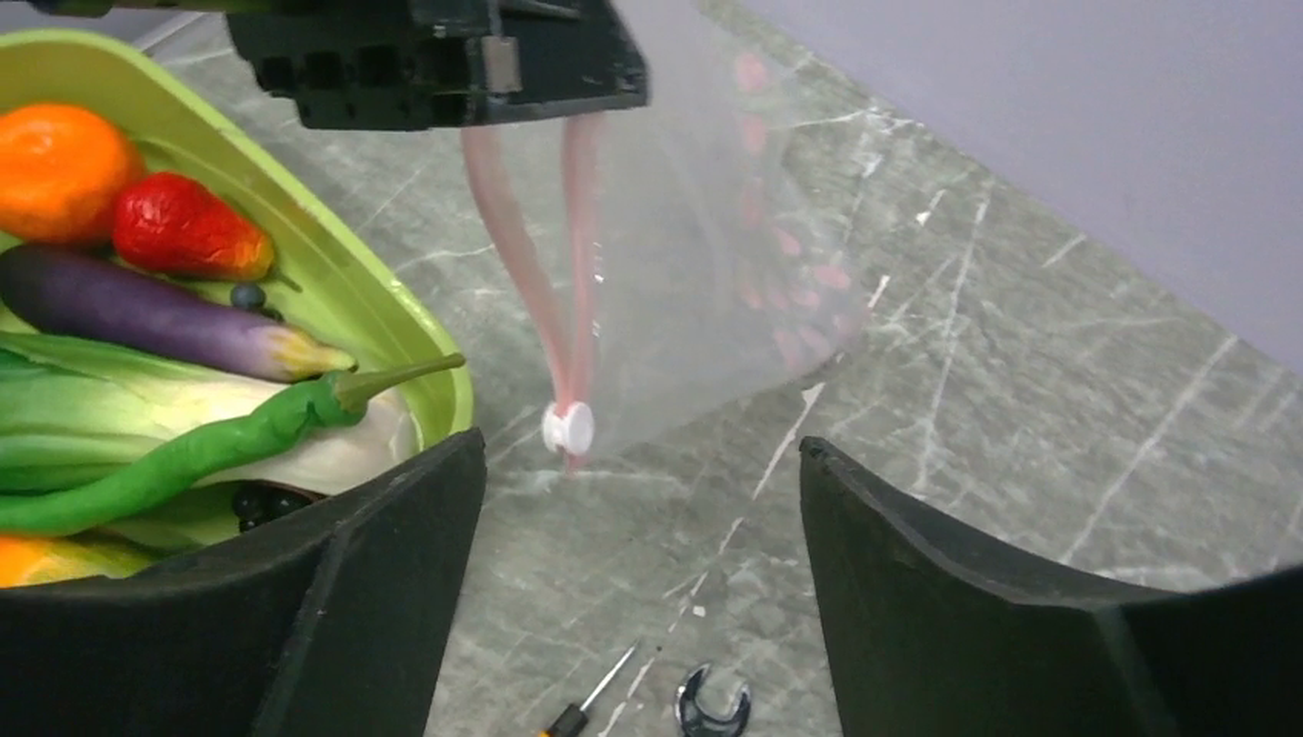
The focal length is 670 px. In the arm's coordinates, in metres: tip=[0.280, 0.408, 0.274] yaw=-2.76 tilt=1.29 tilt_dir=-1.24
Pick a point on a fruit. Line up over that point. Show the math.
Fruit: at (69, 160)
Where the gripper would land: (583, 579)
Gap right in the picture ~ -0.294 m
Gap up in the picture ~ 0.205 m
Picture right, in the arm's axes = (cos(yaw), sin(yaw)) = (cos(-2.76), sin(-2.76)) = (-0.928, -0.372)
Picture up, in the arm's axes = (-sin(yaw), cos(yaw)) = (0.372, -0.928)
Move = gap right * picture right + gap up * picture up = -0.294 * (-0.928, -0.372) + 0.205 * (0.372, -0.928) = (0.349, -0.081) m
New position = tip + move = (0.280, 0.408) + (0.349, -0.081) = (0.629, 0.327) m
Distance to move = sqrt(0.349**2 + (-0.081)**2) = 0.358 m
Already lined up (within 0.02 m)? 0.358 >= 0.02, so no
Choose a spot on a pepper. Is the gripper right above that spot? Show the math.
Pepper: at (314, 406)
Where the gripper would land: (583, 579)
Gap right in the picture ~ -0.120 m
Gap up in the picture ~ 0.052 m
Picture right, in the arm's axes = (cos(yaw), sin(yaw)) = (cos(-2.76), sin(-2.76)) = (-0.928, -0.372)
Picture up, in the arm's axes = (-sin(yaw), cos(yaw)) = (0.372, -0.928)
Move = gap right * picture right + gap up * picture up = -0.120 * (-0.928, -0.372) + 0.052 * (0.372, -0.928) = (0.131, -0.004) m
New position = tip + move = (0.280, 0.408) + (0.131, -0.004) = (0.411, 0.404) m
Distance to move = sqrt(0.131**2 + (-0.004)**2) = 0.131 m
Lined up (within 0.02 m)? 0.131 >= 0.02, so no
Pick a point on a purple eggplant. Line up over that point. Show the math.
Purple eggplant: at (69, 292)
Where the gripper would land: (583, 579)
Gap right in the picture ~ -0.272 m
Gap up in the picture ~ 0.127 m
Picture right, in the arm's axes = (cos(yaw), sin(yaw)) = (cos(-2.76), sin(-2.76)) = (-0.928, -0.372)
Picture up, in the arm's axes = (-sin(yaw), cos(yaw)) = (0.372, -0.928)
Move = gap right * picture right + gap up * picture up = -0.272 * (-0.928, -0.372) + 0.127 * (0.372, -0.928) = (0.300, -0.017) m
New position = tip + move = (0.280, 0.408) + (0.300, -0.017) = (0.580, 0.391) m
Distance to move = sqrt(0.300**2 + (-0.017)**2) = 0.300 m
Already lined up (within 0.02 m)? 0.300 >= 0.02, so no
